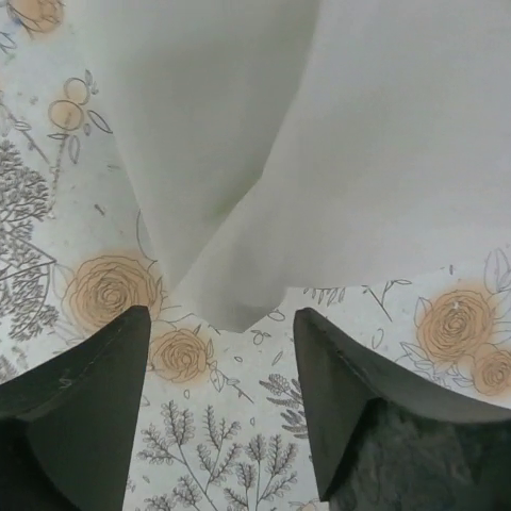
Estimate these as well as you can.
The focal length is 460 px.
(1) The paper near (356, 135), left of the hand or right of it?
Solution: Looks like right.
(2) How much further along its pointing direction must the tool tip go to reach the level of the paper near (356, 135)?
Solution: 0.085 m.
